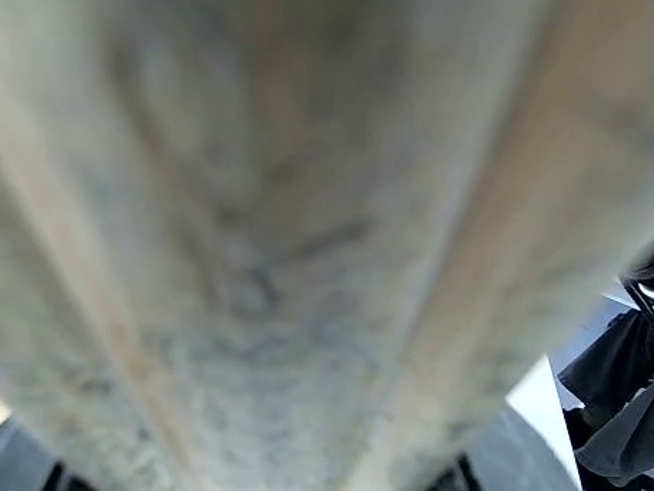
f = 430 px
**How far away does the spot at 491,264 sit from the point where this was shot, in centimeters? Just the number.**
4

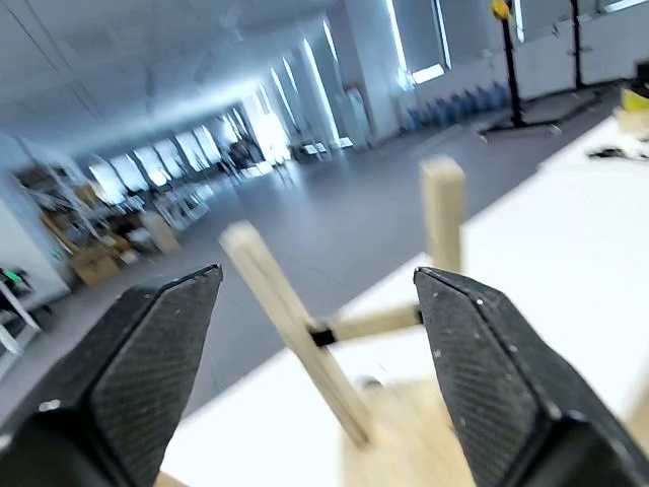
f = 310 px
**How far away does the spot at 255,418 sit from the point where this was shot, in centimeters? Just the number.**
38

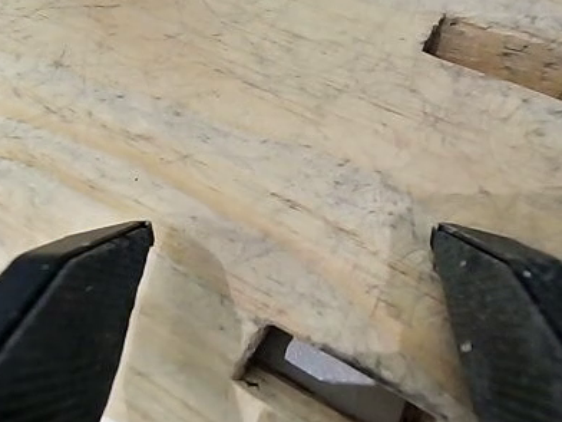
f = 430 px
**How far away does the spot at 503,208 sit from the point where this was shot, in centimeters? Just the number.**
9

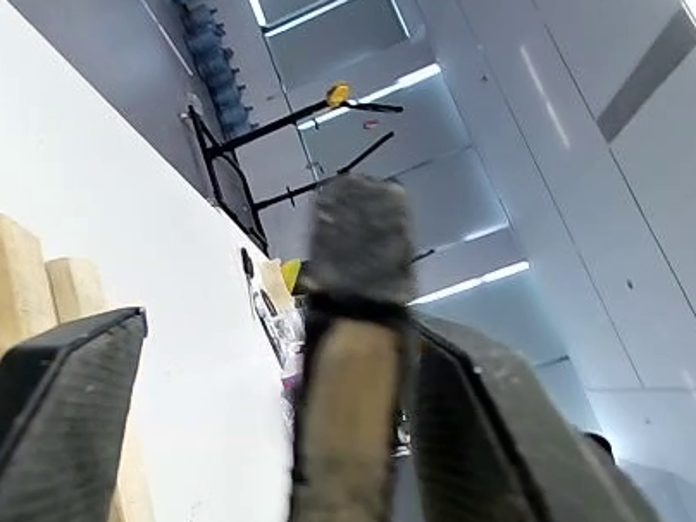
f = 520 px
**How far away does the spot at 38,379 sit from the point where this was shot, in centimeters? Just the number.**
6

